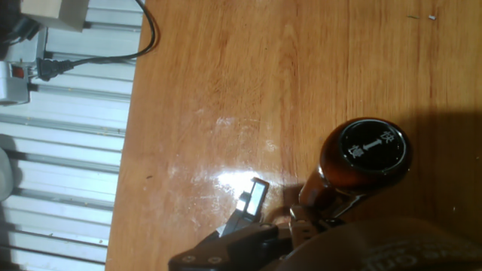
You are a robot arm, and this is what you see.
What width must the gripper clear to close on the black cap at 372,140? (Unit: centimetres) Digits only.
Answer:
3.4
